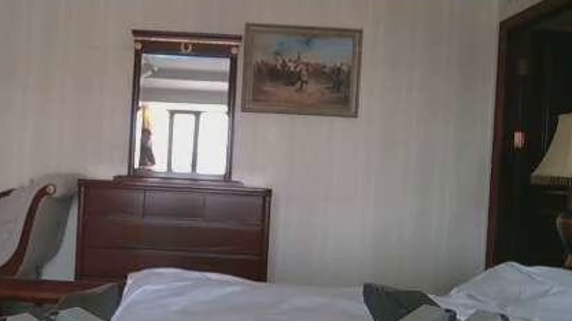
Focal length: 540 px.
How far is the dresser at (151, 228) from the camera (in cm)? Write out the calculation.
Real span: about 111.0 cm
Edges: (79, 228), (268, 229)
Apparent span = sqrt((268 - 79)^2 + (229 - 228)^2) = 189 px
Distance = focal length * real span / apparent span = 540 * 111.0 / 189 = 317.1 cm
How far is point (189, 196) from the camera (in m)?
3.185
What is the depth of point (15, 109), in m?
3.630
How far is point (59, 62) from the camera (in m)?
3.633
